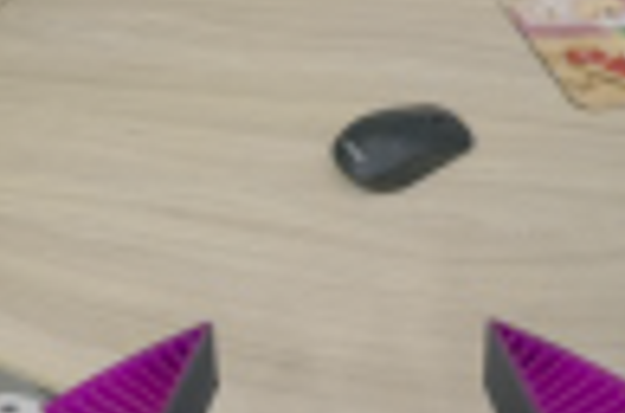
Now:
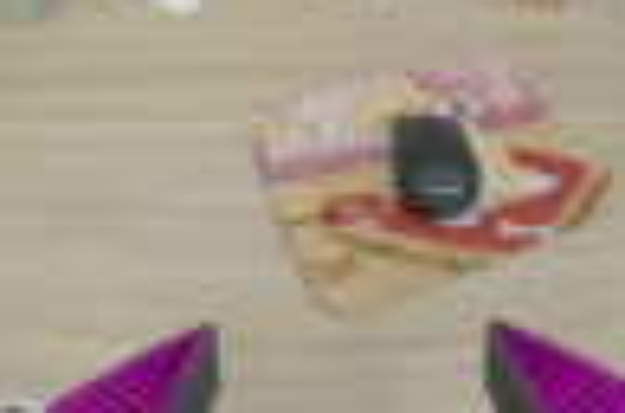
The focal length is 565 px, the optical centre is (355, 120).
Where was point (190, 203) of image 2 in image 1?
[470, 40]
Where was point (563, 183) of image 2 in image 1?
out of view
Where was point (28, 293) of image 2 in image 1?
[351, 81]
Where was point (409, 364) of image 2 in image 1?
out of view
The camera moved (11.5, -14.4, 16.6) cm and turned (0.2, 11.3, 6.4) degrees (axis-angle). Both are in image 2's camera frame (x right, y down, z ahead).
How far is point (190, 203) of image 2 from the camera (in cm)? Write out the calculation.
Match in image 1: (470, 40)
Lens distortion: too large to triangulate
Depth ≈ 39.4 cm
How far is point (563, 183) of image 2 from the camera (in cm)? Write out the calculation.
Match in image 1: out of view, so can't triangulate
Depth ≈ 42.1 cm
